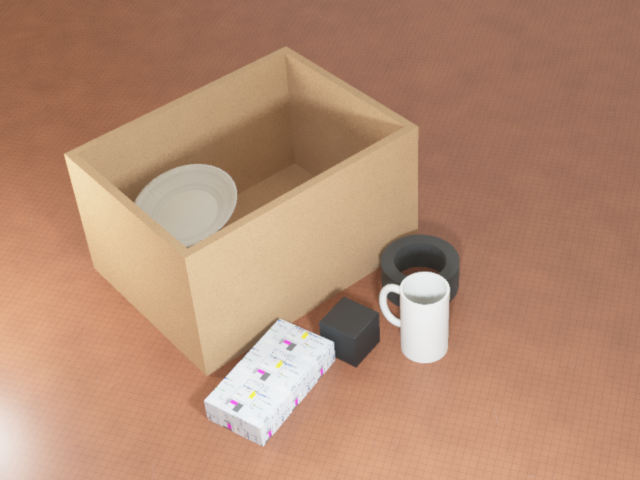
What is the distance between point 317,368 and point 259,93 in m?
0.479

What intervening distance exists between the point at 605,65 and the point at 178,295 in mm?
999

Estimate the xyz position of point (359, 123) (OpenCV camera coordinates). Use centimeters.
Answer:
(5.9, -17.4, 166.0)

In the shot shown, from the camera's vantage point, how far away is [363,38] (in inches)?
85.35

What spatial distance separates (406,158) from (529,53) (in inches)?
24.44

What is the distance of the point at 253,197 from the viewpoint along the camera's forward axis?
181.5cm

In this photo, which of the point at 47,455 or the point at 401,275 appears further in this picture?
the point at 401,275

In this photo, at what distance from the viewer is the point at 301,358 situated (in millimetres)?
1495

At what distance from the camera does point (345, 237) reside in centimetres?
158.4

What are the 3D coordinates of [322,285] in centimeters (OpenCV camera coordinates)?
(0.4, 6.6, 160.5)

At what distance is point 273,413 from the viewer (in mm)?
1429

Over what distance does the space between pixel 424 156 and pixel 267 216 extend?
502mm

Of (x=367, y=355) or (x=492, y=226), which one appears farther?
(x=492, y=226)

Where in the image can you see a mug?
[418, 319]

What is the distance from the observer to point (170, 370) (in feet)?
5.068

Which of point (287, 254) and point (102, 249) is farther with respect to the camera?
point (102, 249)

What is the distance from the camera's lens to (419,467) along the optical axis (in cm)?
139.7

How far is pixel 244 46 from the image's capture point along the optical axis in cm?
217.1
